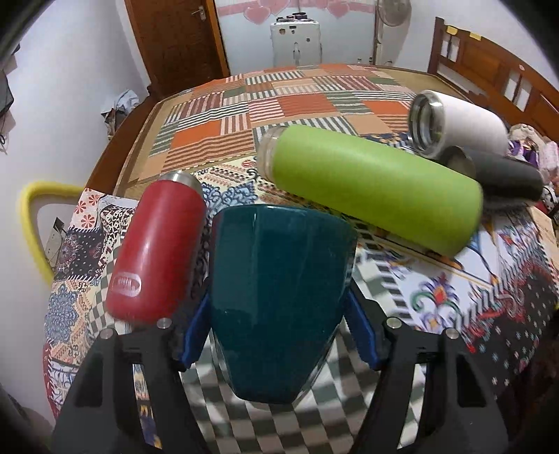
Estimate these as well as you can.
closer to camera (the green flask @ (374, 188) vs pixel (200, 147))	The green flask @ (374, 188).
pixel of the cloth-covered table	(437, 290)
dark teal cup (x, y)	(280, 290)
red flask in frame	True.
